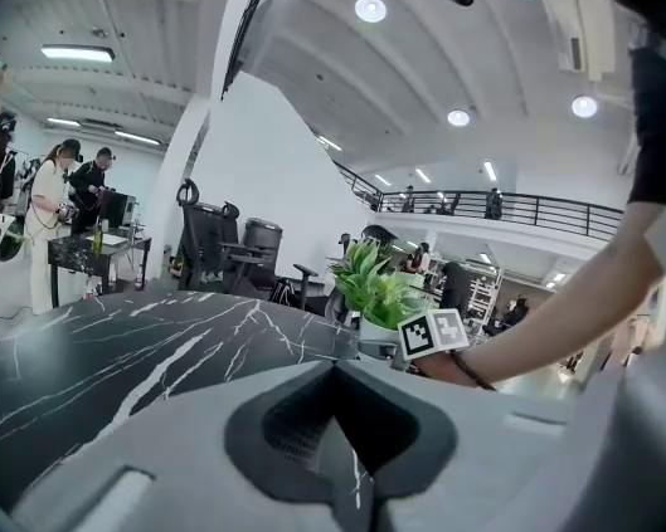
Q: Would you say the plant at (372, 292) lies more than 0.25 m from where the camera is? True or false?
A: True
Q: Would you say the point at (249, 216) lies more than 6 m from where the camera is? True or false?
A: False
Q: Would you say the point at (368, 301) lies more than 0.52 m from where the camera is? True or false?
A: False
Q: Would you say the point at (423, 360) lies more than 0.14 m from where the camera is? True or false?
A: True
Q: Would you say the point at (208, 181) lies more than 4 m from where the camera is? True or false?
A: False
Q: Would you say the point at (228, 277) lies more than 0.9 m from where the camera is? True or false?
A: True
